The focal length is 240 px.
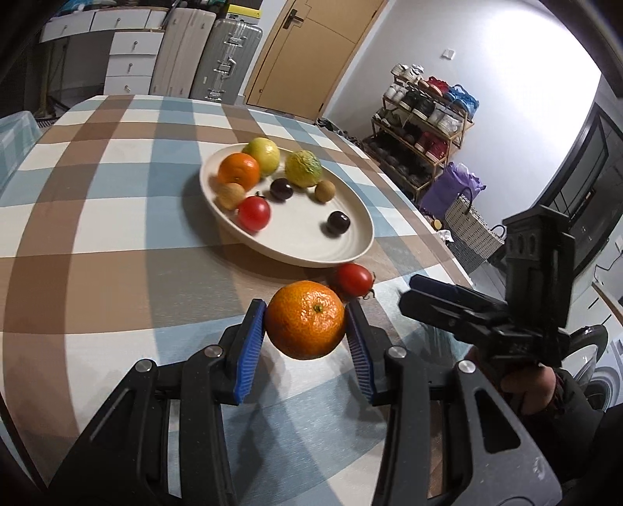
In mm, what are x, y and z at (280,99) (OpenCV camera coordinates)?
(-257, -1541, 2217)

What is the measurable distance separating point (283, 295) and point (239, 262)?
0.088m

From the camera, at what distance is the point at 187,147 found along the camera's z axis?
273mm

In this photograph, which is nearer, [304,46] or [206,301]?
[206,301]

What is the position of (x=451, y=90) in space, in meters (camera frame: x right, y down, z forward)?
(1.035, -1.087, 1.199)

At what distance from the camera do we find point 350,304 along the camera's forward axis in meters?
0.120

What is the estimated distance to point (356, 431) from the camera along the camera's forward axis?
126 millimetres

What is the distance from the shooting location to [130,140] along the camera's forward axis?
0.232 m

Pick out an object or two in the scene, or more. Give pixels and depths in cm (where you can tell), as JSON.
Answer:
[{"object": "orange", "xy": [306, 318], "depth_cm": 10.5}, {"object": "table", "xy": [97, 241]}]

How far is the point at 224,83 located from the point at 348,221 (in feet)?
5.493

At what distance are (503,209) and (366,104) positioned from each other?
5.558 feet

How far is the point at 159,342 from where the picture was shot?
0.387 feet

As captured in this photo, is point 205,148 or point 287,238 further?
point 205,148

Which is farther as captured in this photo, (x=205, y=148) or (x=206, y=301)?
(x=205, y=148)

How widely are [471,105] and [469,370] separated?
185.6 cm

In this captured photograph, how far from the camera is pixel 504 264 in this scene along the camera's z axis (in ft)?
6.019

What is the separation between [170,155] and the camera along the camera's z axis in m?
0.246

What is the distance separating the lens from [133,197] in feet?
0.590
